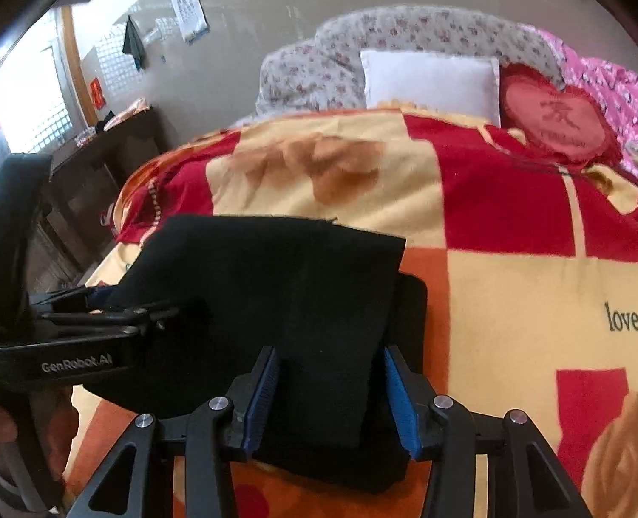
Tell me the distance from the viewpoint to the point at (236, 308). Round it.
about 14 cm
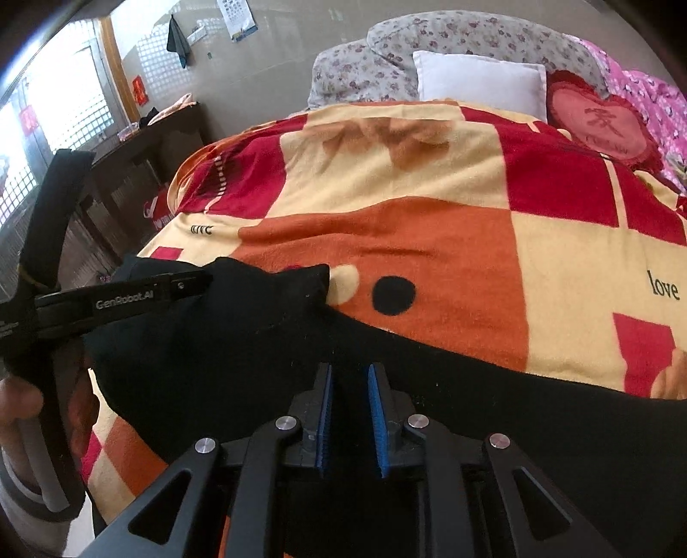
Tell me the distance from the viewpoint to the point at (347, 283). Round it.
about 18 cm
